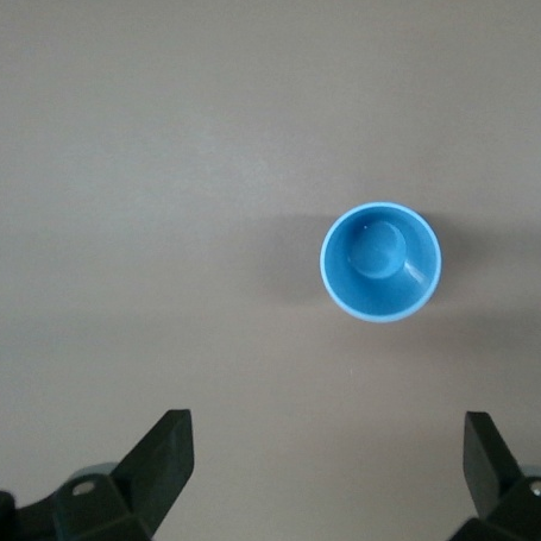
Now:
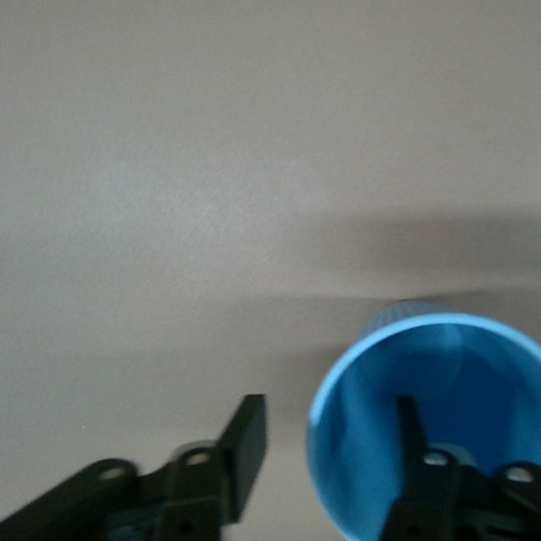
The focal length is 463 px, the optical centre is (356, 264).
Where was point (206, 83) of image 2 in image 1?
[263, 95]
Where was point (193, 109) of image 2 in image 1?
[256, 110]
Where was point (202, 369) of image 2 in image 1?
[257, 257]
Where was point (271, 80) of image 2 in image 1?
[300, 94]
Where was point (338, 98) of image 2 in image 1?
[337, 105]
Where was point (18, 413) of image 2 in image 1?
[151, 281]
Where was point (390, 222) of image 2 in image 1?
[365, 176]
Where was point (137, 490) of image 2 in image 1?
on the gripper
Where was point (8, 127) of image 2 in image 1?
[152, 118]
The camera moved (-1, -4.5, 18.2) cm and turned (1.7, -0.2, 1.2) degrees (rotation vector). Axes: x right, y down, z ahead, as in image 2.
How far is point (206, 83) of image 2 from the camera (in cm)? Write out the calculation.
Same point in image 1: (263, 95)
Lens distortion: small
Corrected for the turn = (263, 95) rotated by (-1.7, 0.2, -1.2) degrees = (262, 112)
Shift in x = 262 − 206 = 56 px
Pixels from centre = 262 − 356 = -94 px
Depth = (focal length × move right − pixels from centre × move ahead) ÷ shift = (463 × (-1) − (-94) × 18.2) ÷ 56 = (-463 − (-1710.8)) ÷ 56 = 1247.8 ÷ 56 = 22.3 cm
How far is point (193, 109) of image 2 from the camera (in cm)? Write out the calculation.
Same point in image 1: (256, 110)
Lens distortion: small
Corrected for the turn = (256, 110) rotated by (-1.7, 0.2, -1.2) degrees = (256, 127)
Shift in x = 256 − 193 = 63 px
Pixels from centre = 256 − 356 = -100 px
Depth = (focal length × move right − pixels from centre × move ahead) ÷ shift = (463 × (-1) − (-100) × 18.2) ÷ 63 = (-463 − (-1820)) ÷ 63 = 1357 ÷ 63 = 21.5 cm
